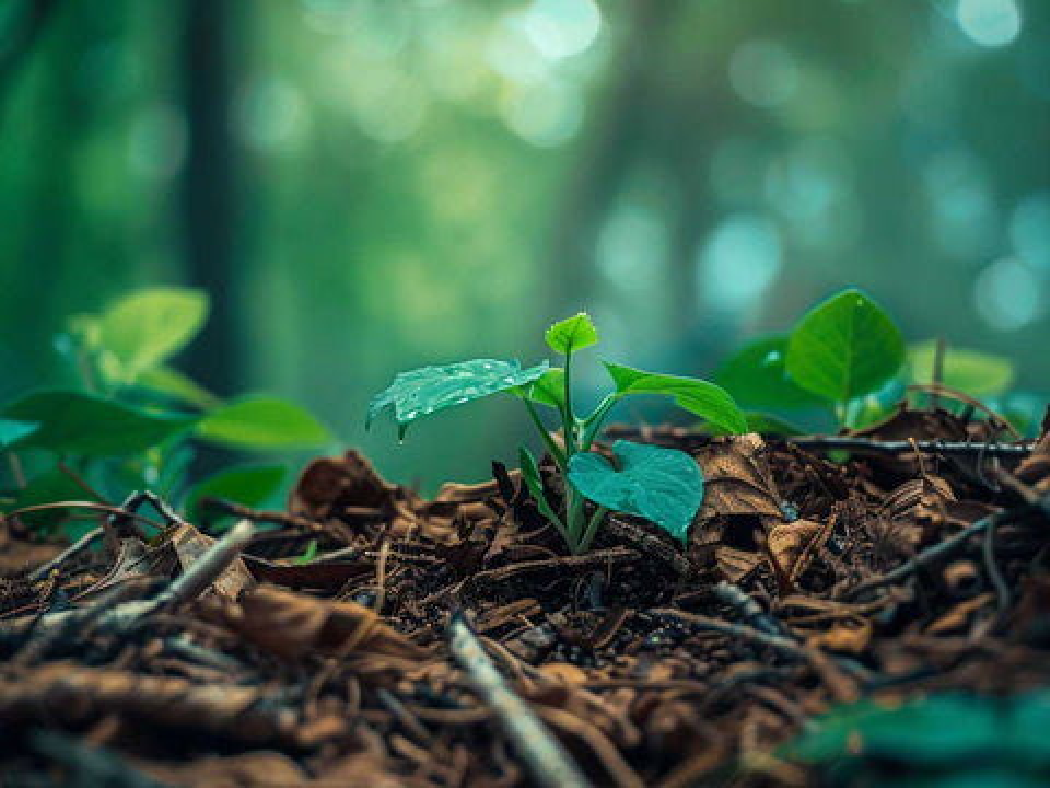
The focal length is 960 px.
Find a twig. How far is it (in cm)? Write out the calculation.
Position in the image: (913, 447)
Endpoints: (786, 438), (1031, 452)
Span in the image = sqrt((1031 - 786)^2 + (452 - 438)^2) = 245 px
Real span: about 7.5 cm
Distance = focal length * real span / span in the image = 960 * 7.5 / 245 = 29.4 cm
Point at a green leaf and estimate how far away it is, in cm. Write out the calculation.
Position in the image: (449, 388)
Endpoints: (368, 408), (545, 364)
Span in the image = sqrt((545 - 368)^2 + (408 - 364)^2) = 182 px
Real span: about 5.0 cm
Distance = focal length * real span / span in the image = 960 * 5.0 / 182 = 26.4 cm
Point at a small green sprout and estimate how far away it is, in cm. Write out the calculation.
Position in the image: (574, 454)
Endpoints: (399, 375), (701, 476)
Span in the image = sqrt((701 - 399)^2 + (476 - 375)^2) = 318 px
Real span: about 8.9 cm
Distance = focal length * real span / span in the image = 960 * 8.9 / 318 = 26.9 cm
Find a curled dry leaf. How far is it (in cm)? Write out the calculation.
Position in the image: (316, 627)
Endpoints: (228, 611), (427, 653)
Span in the image = sqrt((427 - 228)^2 + (653 - 611)^2) = 203 px
Real span: about 4.9 cm
Distance = focal length * real span / span in the image = 960 * 4.9 / 203 = 23.2 cm
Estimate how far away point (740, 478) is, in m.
0.293
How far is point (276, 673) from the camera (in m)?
0.229
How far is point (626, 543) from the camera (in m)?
0.287
